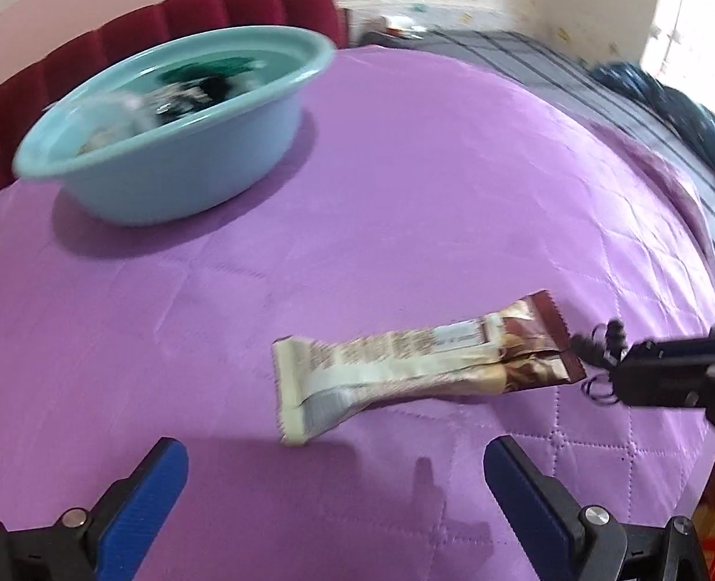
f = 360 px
When the spot at (309,562) and the spot at (295,417) are compared by distance to the camera, the closer is the spot at (309,562).
The z-distance from the camera to the spot at (313,508) is 14.3 cm.
The distance from the camera to the spot at (98,280) comes out to 21.3 cm.
The segment joining the spot at (98,280) and the spot at (309,562) has a length of 23.2 cm.
The estimated depth of the spot at (70,146) from the camera is 22.8 cm.
From the spot at (233,408) to the spot at (313,508) it is 6.5 cm.
In this image, the depth of the spot at (414,529) is roughly 13.9 cm.
